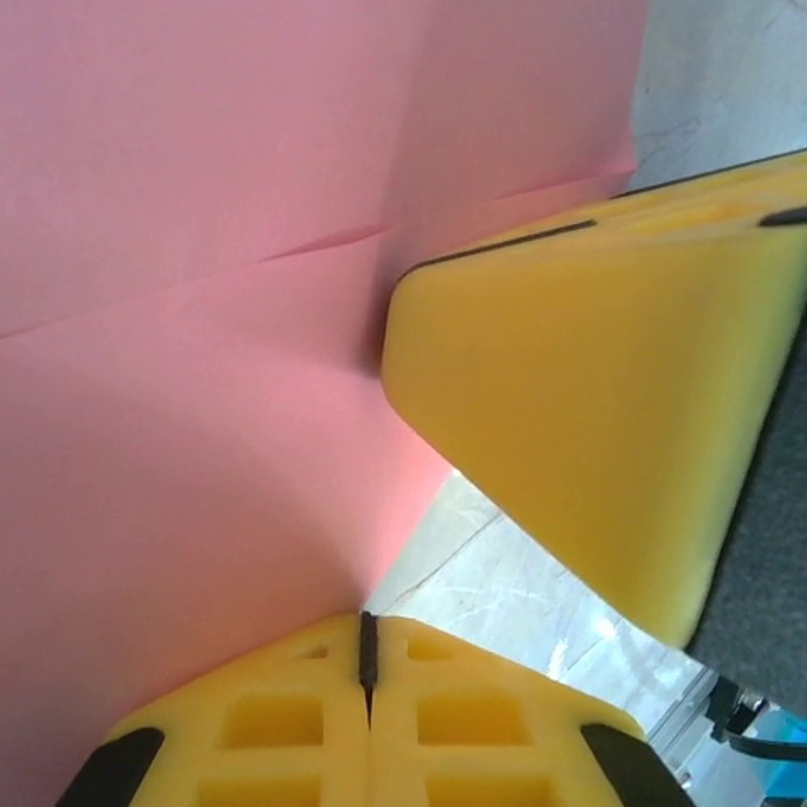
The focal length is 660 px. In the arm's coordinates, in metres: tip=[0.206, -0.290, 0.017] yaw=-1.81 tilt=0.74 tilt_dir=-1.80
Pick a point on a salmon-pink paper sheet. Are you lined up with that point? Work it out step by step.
Salmon-pink paper sheet: at (130, 224)
Where the gripper would land if it went straight down: (353, 642)
Offset right in the picture ≈ -0.024 m
Offset up in the picture ≈ 0.063 m
Picture right, in the arm's axes = (cos(yaw), sin(yaw)) = (cos(-1.81), sin(-1.81)) = (-0.237, -0.972)
Picture up, in the arm's axes = (-sin(yaw), cos(yaw)) = (0.972, -0.237)
Move = offset right * picture right + offset up * picture up = -0.024 * (-0.237, -0.972) + 0.063 * (0.972, -0.237) = (0.067, 0.008) m
Goal = tip + move = (0.206, -0.290) + (0.067, 0.008) = (0.273, -0.282) m
Distance to move = sqrt(0.067^2 + 0.008^2) = 0.067 m
Lined up (within 0.02 m)? 0.067 >= 0.02, so no
